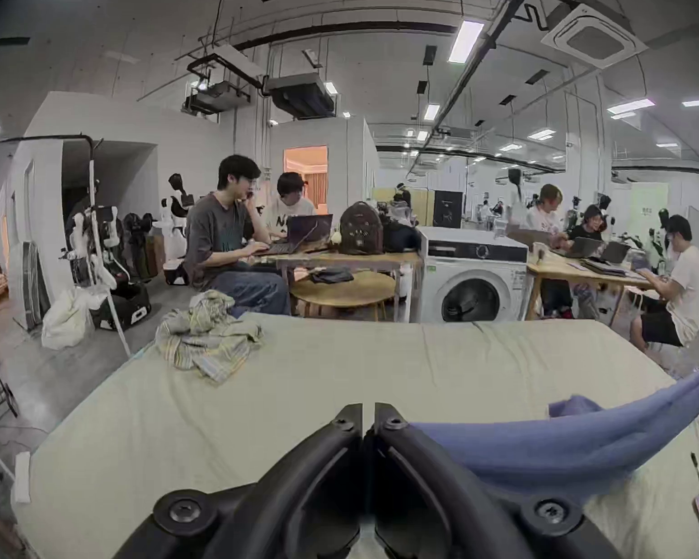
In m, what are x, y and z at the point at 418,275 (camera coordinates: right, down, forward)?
(0.380, -0.026, 1.384)

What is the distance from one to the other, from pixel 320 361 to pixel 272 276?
85.2 centimetres

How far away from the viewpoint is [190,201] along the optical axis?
120.49 inches

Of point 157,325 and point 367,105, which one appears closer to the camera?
point 157,325

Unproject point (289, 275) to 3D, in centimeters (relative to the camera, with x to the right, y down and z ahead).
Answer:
(-43.2, -3.0, 183.6)

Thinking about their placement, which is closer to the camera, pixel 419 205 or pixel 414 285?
pixel 414 285

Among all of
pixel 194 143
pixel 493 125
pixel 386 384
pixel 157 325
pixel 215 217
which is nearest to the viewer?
pixel 386 384

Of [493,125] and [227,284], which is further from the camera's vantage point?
[493,125]

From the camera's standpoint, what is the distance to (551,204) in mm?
1781

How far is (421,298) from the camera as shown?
1.350 meters

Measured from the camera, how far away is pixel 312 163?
578.5 centimetres

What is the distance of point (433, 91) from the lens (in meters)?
5.858

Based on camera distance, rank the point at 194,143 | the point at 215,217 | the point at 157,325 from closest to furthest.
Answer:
the point at 215,217
the point at 157,325
the point at 194,143

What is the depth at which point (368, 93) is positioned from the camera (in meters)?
6.096

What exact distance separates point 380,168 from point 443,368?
25.375ft

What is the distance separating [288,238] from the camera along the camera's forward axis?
165.5cm

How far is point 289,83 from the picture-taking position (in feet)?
12.761

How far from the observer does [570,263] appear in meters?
1.265

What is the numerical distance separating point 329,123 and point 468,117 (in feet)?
14.687

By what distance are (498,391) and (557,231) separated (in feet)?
7.120

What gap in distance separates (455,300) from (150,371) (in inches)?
57.77

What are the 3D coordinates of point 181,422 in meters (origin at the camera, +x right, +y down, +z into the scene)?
(-0.389, 0.319, 0.448)

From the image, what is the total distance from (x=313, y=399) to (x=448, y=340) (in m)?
0.507
